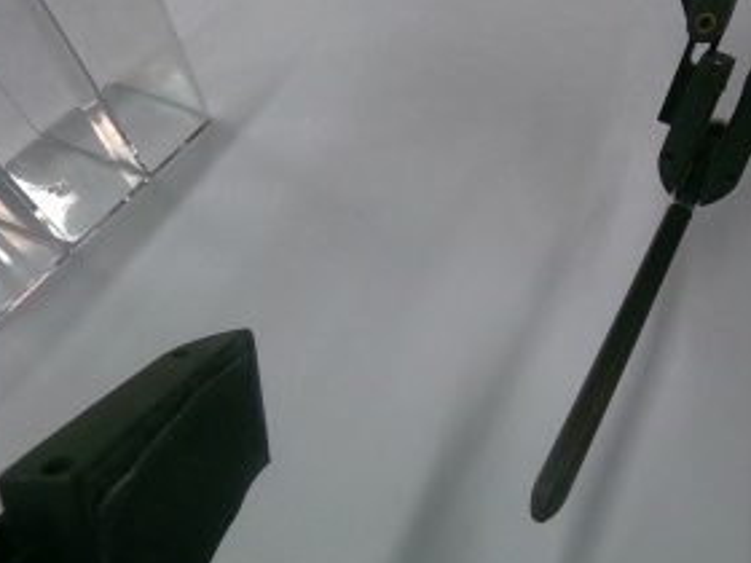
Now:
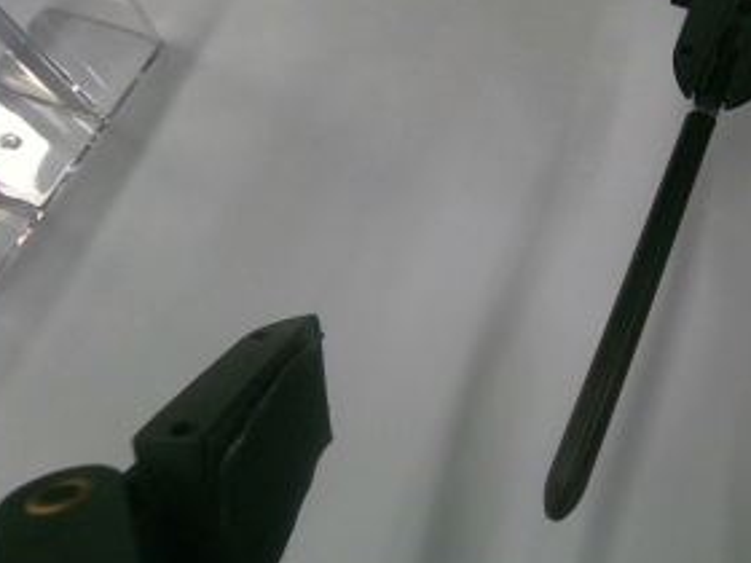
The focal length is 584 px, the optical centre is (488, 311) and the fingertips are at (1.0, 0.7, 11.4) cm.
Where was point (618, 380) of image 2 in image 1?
[600, 409]
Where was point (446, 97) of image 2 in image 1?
[463, 184]
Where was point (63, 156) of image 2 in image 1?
[102, 205]
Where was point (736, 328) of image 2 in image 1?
[710, 389]
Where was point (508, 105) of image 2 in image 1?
[519, 195]
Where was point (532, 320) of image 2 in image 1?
[529, 377]
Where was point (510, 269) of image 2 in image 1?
[512, 332]
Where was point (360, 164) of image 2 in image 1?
[378, 234]
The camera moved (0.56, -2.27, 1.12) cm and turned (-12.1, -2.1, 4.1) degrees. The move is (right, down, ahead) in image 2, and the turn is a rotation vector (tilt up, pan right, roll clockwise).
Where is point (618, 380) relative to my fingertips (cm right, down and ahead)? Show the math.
In image 1: (600, 409)
Lens distortion: small
With the camera's turn undone = (600, 409) rotated by (12.1, 2.1, -4.1) degrees = (623, 276)
Disparity in y = 276 − 380 = -104 px
Pixels from centre = 276 − 311 = -35 px
Depth = (focal length × move down − pixels from centre × move ahead) / disparity = (584 × (-2.27) − (-35) × 1.12) / (-104) = (-1325.68 − (-39.2)) / (-104) = -1286.48 / (-104) = 12.4 cm
Right of the camera = (x − centre x) × depth / focal length = (618 − 488) × 12.4 / 584 = 2.8 cm
Down from the camera = (y − centre y) × depth / focal length = (380 − 311) × 12.4 / 584 = 1.5 cm
Offset = (right, down, depth) − fingertips = (2.8, 1.5, 12.4) − (1.0, 0.7, 11.4) = (1.8, 0.8, 1.0) cm
Between the fingers? maybe
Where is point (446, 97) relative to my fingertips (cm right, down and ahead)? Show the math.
In image 1: (463, 184)
Lens distortion: small
With the camera's turn undone = (463, 184) rotated by (12.1, 2.1, -4.1) degrees = (469, 48)
Disparity in y = 48 − 97 = -49 px
Pixels from centre = 48 − 311 = -263 px
Depth = (focal length × move down − pixels from centre × move ahead) / disparity = (584 × (-2.27) − (-263) × 1.12) / (-49) = (-1325.68 − (-294.56)) / (-49) = -1031.12 / (-49) = 21.0 cm
Right of the camera = (x − centre x) × depth / focal length = (446 − 488) × 21.0 / 584 = -1.5 cm
Down from the camera = (y − centre y) × depth / focal length = (97 − 311) × 21.0 / 584 = -7.7 cm
Offset = (right, down, depth) − fingertips = (-1.5, -7.7, 21.0) − (1.0, 0.7, 11.4) = (-2.5, -8.4, 9.6) cm
Between the fingers? no
